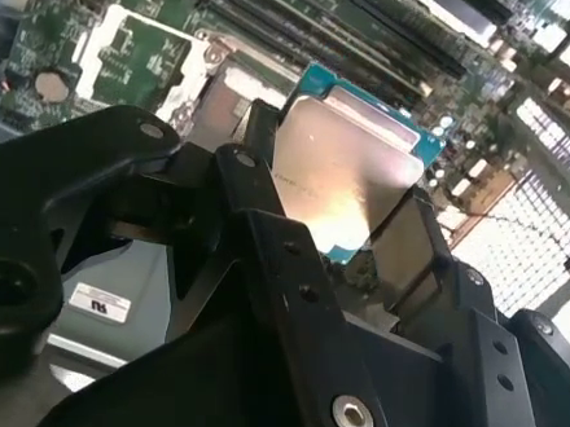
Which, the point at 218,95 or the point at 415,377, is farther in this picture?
the point at 218,95

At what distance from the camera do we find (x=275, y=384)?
68 mm

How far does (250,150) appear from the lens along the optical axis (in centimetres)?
11.7

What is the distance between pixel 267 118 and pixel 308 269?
64 mm

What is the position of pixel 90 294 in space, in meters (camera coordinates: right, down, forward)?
(-0.105, 0.044, 0.286)

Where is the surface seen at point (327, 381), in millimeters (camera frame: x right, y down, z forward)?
(5, 21, 66)

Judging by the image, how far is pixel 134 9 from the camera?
0.998 ft

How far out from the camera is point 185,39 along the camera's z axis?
0.311 m

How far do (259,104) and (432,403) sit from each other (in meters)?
0.093

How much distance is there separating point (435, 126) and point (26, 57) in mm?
264

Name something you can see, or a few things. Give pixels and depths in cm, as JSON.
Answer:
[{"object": "cpu", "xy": [338, 168], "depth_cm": 14.1}]

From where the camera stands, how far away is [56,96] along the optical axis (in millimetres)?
332

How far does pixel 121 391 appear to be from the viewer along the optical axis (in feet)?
0.210

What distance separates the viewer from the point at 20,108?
34.4 cm

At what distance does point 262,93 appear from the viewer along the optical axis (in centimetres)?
32.6

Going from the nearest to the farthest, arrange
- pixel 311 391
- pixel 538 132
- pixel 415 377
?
1. pixel 311 391
2. pixel 415 377
3. pixel 538 132

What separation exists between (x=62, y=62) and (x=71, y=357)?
0.599 ft

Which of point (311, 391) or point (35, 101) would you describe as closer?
point (311, 391)
